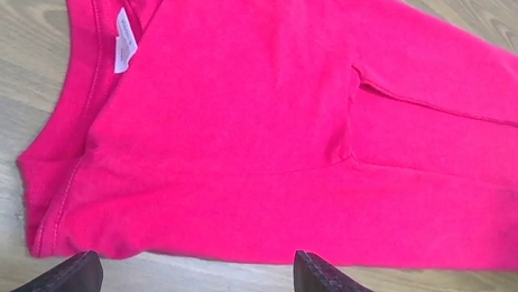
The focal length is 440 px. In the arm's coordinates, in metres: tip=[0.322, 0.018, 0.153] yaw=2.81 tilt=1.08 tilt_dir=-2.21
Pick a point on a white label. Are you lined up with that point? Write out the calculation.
White label: at (127, 47)
Spot straight below the gripper: (92, 259)
Error right in the image ~ 0.013 m
Error up in the image ~ 0.130 m
Image right, in the arm's axes = (cos(yaw), sin(yaw)) = (cos(2.81), sin(2.81)) = (-0.946, 0.326)
Image up, in the arm's axes = (-sin(yaw), cos(yaw)) = (-0.326, -0.946)
Move = error right * image right + error up * image up = 0.013 * (-0.946, 0.326) + 0.130 * (-0.326, -0.946) = (-0.055, -0.119) m
Goal = tip + move = (0.322, 0.018) + (-0.055, -0.119) = (0.267, -0.101) m
Length of the move = sqrt((-0.055)**2 + (-0.119)**2) = 0.131 m
Lined up (within 0.02 m)? 0.131 >= 0.02, so no
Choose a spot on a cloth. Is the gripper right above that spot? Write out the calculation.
Cloth: at (292, 110)
Spot straight below the gripper: (92, 259)
Error right in the image ~ 0.153 m
Error up in the image ~ 0.116 m
Image right, in the arm's axes = (cos(yaw), sin(yaw)) = (cos(2.81), sin(2.81)) = (-0.946, 0.326)
Image up, in the arm's axes = (-sin(yaw), cos(yaw)) = (-0.326, -0.946)
Move = error right * image right + error up * image up = 0.153 * (-0.946, 0.326) + 0.116 * (-0.326, -0.946) = (-0.183, -0.060) m
Goal = tip + move = (0.322, 0.018) + (-0.183, -0.060) = (0.139, -0.042) m
Length of the move = sqrt((-0.183)**2 + (-0.060)**2) = 0.193 m
Lined up (within 0.02 m)? 0.193 >= 0.02, so no
